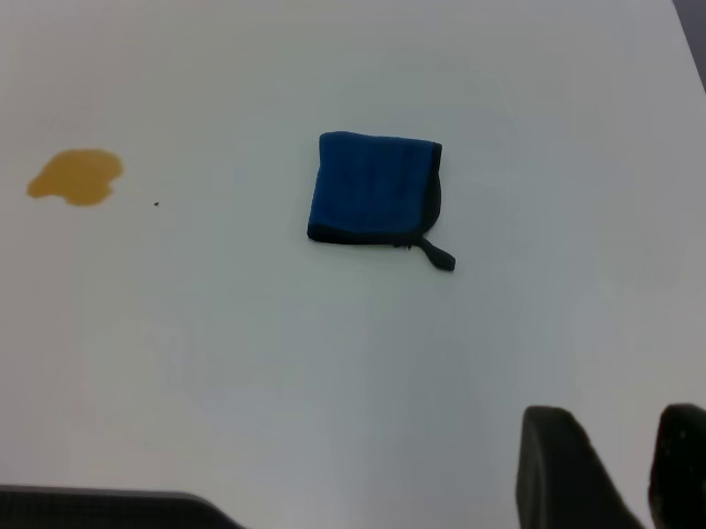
the stain at column 75, row 176 measured width: 7 cm
the stain at column 75, row 176 camera depth: 60 cm
range the stain at column 75, row 176 to the rag at column 373, row 186: 26 cm
